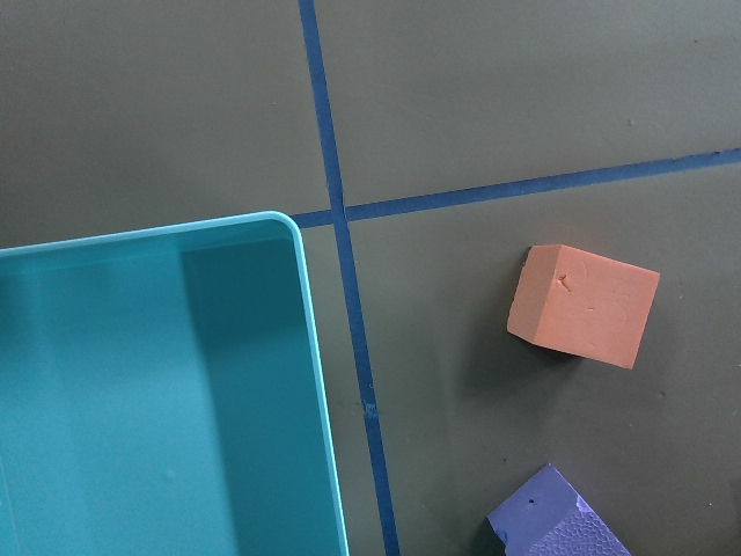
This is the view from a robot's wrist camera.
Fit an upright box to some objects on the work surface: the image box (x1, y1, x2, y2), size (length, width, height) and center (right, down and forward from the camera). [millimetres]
1. orange foam block: [507, 244, 660, 368], [66, 59, 59], [129, 15, 345] mm

